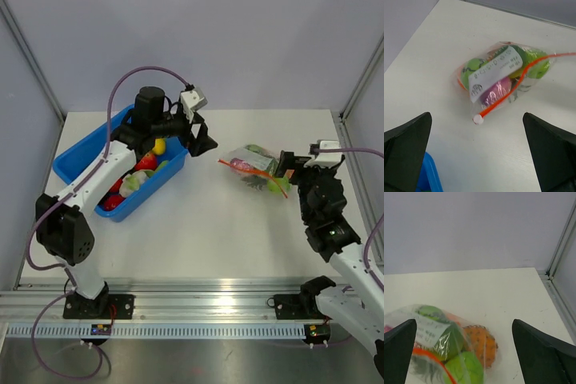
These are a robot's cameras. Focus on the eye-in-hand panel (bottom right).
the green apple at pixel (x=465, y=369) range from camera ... 30 cm
